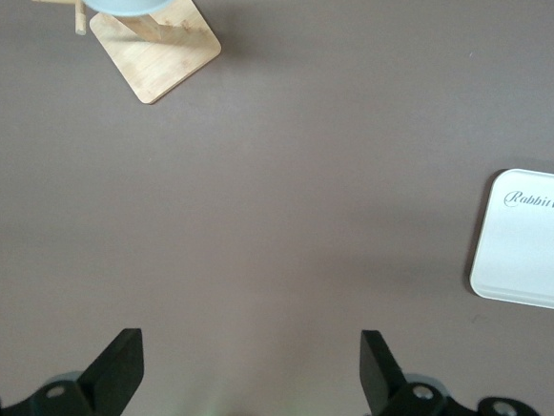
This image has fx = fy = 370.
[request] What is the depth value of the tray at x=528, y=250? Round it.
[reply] It's about 24 inches away.
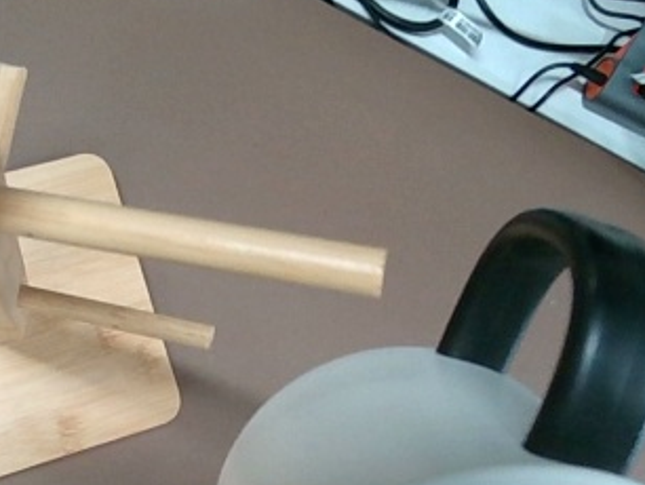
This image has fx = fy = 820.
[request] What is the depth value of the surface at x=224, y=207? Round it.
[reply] It's about 20 inches away.
